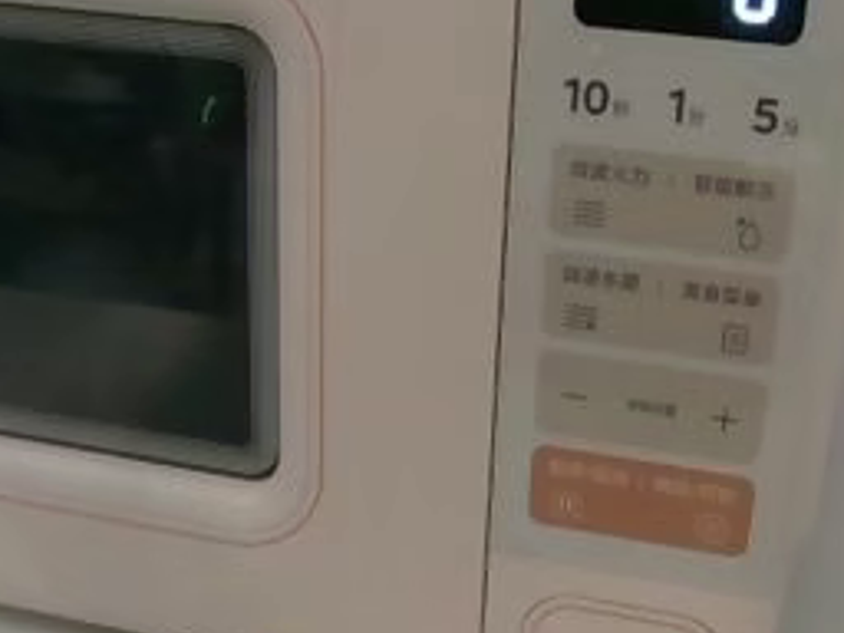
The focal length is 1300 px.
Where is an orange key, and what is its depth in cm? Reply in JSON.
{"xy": [641, 502], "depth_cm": 34.1}
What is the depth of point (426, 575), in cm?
36.6
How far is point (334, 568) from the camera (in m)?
0.373
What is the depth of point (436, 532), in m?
0.360
